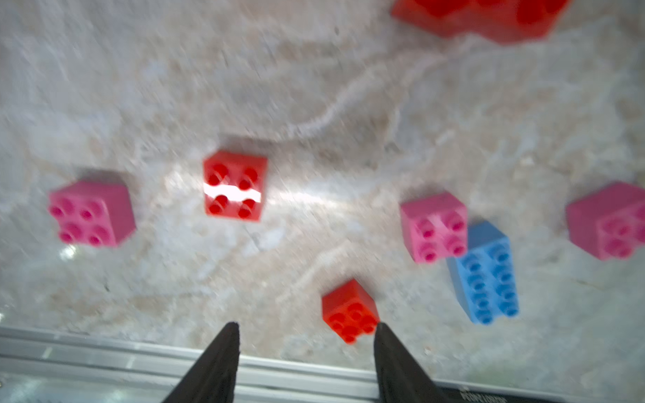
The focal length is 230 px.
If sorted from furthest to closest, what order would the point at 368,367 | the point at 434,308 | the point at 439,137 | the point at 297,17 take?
the point at 368,367 → the point at 434,308 → the point at 439,137 → the point at 297,17

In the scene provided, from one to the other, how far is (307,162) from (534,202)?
148 millimetres

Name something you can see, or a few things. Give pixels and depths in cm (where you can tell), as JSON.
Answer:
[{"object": "pink brick", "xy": [616, 223]}, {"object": "red brick", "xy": [479, 14], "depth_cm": 9.3}]

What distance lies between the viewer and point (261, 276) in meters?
0.175

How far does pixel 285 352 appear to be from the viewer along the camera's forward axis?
8.27 inches

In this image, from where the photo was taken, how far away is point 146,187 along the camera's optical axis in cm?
14.3

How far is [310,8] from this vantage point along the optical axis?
0.365 feet

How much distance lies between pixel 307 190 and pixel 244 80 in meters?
0.067

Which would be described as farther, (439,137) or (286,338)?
(286,338)

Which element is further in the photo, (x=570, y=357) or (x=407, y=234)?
(x=570, y=357)

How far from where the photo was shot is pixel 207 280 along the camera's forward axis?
174 mm

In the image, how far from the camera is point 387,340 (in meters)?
0.082

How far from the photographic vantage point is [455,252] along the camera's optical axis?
14.6 cm

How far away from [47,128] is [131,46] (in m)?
0.072

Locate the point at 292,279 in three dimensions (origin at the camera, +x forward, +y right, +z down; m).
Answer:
(0.177, -0.023, 0.055)

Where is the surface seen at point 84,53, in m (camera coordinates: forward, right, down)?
(0.113, -0.121, -0.071)

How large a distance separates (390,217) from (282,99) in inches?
3.79

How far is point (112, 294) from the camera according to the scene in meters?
0.176
